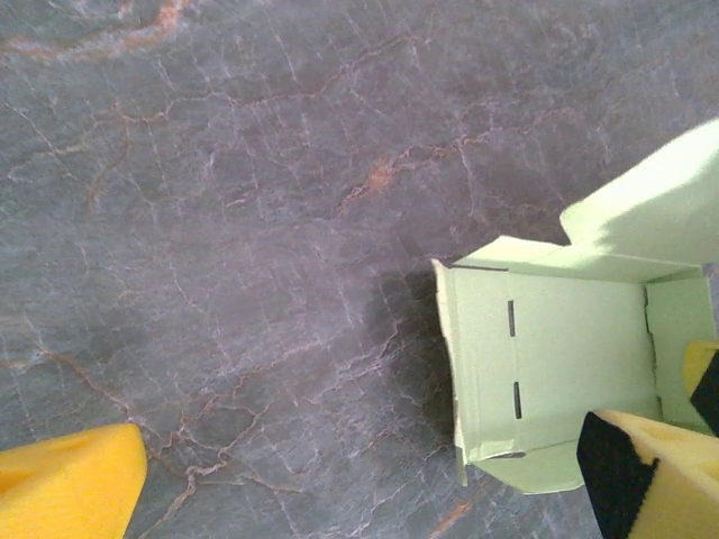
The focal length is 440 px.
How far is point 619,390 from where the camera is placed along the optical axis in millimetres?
293

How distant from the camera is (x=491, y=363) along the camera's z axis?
23.8 cm

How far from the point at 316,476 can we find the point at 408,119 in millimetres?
179

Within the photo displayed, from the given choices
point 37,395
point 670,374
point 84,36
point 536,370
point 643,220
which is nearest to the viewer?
point 37,395

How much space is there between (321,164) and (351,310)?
69 millimetres

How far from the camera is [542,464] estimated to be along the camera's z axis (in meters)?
0.225

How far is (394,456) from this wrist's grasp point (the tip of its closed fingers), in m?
0.121

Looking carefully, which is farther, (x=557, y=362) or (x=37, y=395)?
(x=557, y=362)

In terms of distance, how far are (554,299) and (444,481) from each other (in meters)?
0.130

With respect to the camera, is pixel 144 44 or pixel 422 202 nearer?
pixel 144 44

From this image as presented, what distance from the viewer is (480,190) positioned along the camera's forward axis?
0.834ft

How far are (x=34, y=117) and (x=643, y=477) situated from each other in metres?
0.197

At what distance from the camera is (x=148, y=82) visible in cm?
17.1

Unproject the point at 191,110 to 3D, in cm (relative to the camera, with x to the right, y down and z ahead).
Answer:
(-6.6, -6.5, 17.8)

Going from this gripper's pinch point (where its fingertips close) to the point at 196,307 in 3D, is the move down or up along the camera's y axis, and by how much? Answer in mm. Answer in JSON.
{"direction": "up", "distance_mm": 21}

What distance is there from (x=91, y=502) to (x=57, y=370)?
0.084 meters

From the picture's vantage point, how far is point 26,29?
15.4 cm

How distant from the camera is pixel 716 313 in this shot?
1.226 feet

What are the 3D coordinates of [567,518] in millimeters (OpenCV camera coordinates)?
(123, 143, 252)

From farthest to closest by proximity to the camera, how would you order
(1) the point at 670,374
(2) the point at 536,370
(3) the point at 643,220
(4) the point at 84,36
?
(1) the point at 670,374 > (2) the point at 536,370 > (3) the point at 643,220 > (4) the point at 84,36

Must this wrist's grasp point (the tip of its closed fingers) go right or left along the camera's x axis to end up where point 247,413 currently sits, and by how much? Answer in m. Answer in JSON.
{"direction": "left", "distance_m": 0.043}

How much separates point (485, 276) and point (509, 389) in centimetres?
6.3

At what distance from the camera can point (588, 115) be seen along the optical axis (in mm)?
321

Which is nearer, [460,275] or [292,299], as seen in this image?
[292,299]

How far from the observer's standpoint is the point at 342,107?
0.704 feet

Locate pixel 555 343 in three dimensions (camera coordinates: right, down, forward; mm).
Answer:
(122, 44, 266)

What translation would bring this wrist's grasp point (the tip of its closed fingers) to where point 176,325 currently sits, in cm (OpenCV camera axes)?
(-6.7, -1.4, 7.1)
